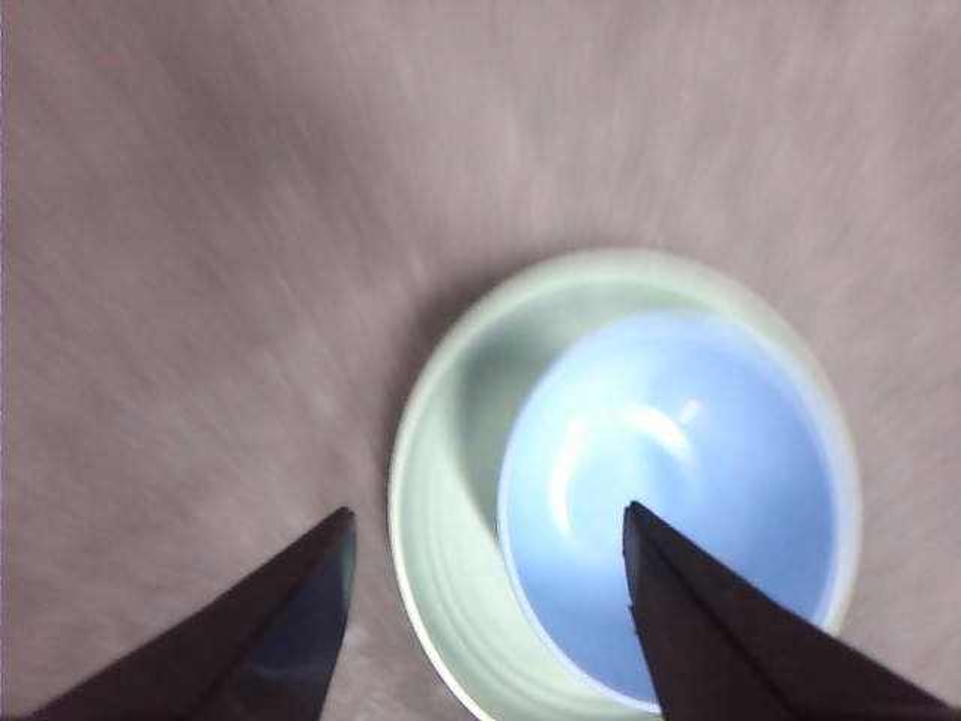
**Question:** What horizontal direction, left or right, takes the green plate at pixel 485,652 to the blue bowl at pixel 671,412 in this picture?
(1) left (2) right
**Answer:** (2)

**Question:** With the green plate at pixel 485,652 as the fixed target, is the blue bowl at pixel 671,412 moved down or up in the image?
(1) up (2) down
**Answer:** (2)

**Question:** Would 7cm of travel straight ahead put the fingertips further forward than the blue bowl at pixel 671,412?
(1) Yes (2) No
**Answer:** (2)

